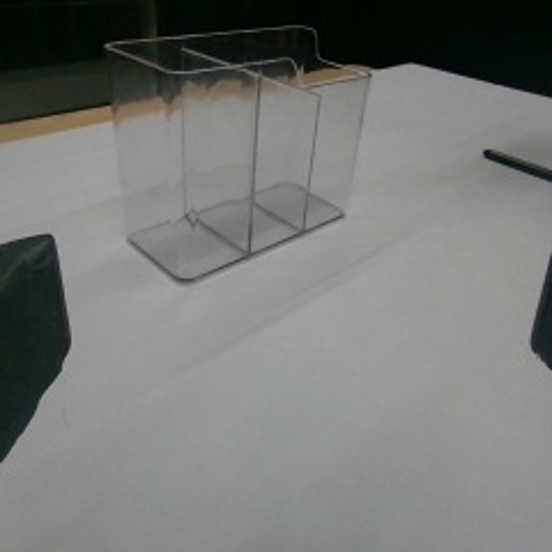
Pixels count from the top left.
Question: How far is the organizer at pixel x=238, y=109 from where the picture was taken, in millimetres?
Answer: Its depth is about 217 millimetres.

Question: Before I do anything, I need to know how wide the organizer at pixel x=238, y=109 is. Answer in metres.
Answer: Probably around 0.131 metres.

